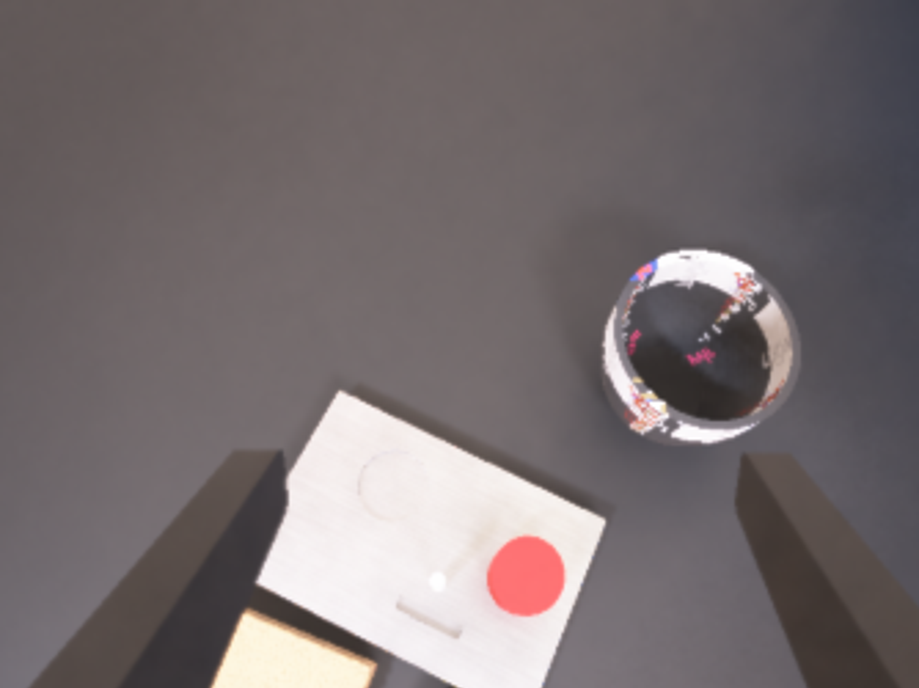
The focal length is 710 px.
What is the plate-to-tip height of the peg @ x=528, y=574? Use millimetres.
About 32 mm

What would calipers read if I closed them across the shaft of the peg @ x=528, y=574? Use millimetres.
About 35 mm

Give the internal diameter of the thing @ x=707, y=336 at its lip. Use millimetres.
About 84 mm

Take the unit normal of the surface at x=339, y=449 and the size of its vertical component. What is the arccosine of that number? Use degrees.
About 0°

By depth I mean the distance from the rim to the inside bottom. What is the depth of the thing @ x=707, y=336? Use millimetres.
About 84 mm

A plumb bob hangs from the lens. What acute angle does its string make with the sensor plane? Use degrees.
About 70°

